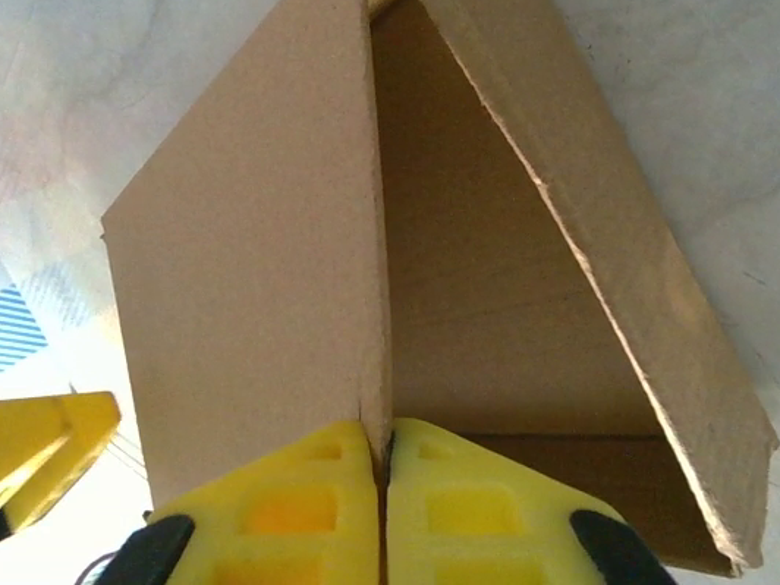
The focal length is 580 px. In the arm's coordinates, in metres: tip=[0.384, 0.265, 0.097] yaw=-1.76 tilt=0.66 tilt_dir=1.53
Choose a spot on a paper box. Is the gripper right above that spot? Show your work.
Paper box: at (247, 277)
Going straight down, the gripper lands at: (565, 244)
Error right in the picture ≈ -0.057 m
Error up in the picture ≈ -0.003 m
Picture right, in the arm's axes = (cos(yaw), sin(yaw)) = (cos(-1.76), sin(-1.76)) = (-0.188, -0.982)
Picture up, in the arm's axes = (-sin(yaw), cos(yaw)) = (0.982, -0.188)
Move = error right * picture right + error up * picture up = -0.057 * (-0.188, -0.982) + (-0.003) * (0.982, -0.188) = (0.008, 0.057) m
Goal = tip + move = (0.384, 0.265) + (0.008, 0.057) = (0.392, 0.322) m
Length of the move = sqrt(0.008^2 + 0.057^2) = 0.058 m
Lined up (within 0.02 m)? 0.058 >= 0.02, so no
